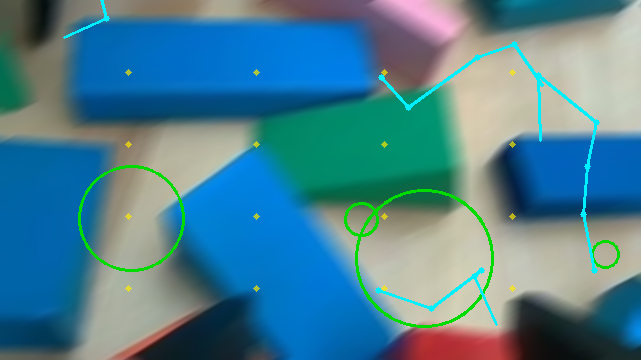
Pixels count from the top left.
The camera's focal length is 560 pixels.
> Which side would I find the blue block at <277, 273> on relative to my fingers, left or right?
Left.
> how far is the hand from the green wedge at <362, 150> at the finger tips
6.4 cm.
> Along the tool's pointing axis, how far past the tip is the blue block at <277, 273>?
2.8 cm.
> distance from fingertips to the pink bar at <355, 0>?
11.4 cm.
